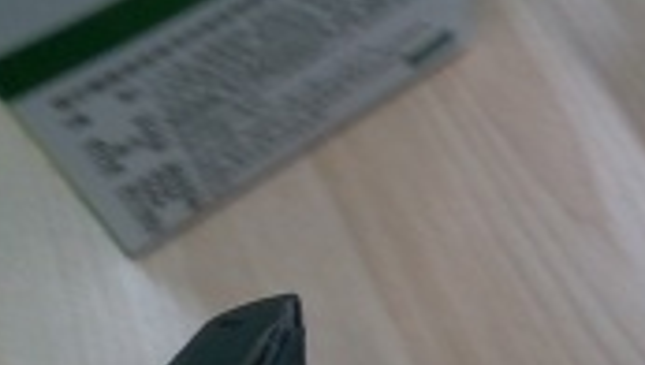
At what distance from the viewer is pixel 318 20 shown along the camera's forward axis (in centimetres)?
13.9

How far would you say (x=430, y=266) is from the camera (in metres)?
0.133

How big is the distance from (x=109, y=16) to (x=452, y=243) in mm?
61

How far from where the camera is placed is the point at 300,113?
15.0 centimetres

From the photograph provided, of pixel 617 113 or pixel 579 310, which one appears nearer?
pixel 579 310

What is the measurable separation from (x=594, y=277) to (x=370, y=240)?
38 mm

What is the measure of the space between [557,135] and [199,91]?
6.1 centimetres

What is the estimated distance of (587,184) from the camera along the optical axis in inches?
5.37

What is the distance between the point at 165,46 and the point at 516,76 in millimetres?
64

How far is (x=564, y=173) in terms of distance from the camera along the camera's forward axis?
13.9cm

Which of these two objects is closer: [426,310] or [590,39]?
[426,310]

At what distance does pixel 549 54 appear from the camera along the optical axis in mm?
155

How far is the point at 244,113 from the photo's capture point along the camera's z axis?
14.2 cm

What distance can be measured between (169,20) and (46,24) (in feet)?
0.053

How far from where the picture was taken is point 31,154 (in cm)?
16.5

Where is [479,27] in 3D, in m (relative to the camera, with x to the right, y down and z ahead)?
(0.031, -0.031, 0.163)

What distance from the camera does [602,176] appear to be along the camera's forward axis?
137mm

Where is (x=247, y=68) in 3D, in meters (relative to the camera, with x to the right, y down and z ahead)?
(-0.011, -0.018, 0.137)

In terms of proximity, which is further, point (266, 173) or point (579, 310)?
point (266, 173)

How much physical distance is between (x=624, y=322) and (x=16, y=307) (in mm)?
100

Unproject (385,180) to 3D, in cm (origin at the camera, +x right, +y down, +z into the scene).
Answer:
(1.2, 0.0, 14.6)
